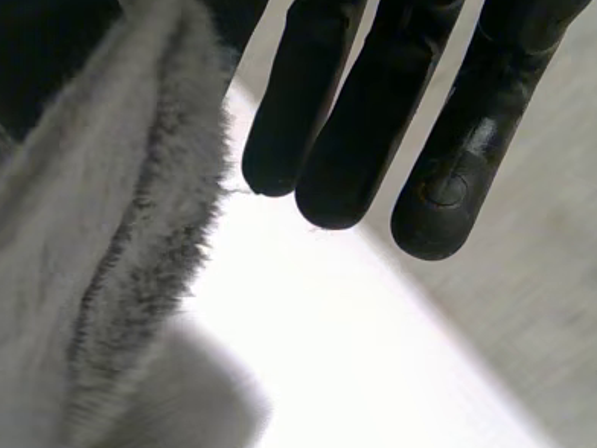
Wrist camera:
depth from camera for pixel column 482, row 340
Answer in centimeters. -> I'd estimate 66.1 cm.
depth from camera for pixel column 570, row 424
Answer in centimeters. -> I'd estimate 63.5 cm.
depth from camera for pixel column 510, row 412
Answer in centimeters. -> I'd estimate 63.3 cm.
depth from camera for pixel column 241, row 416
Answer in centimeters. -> I'd estimate 29.0 cm.
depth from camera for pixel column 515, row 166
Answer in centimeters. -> I'd estimate 63.1 cm.
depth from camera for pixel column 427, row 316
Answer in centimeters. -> I'd estimate 62.9 cm.
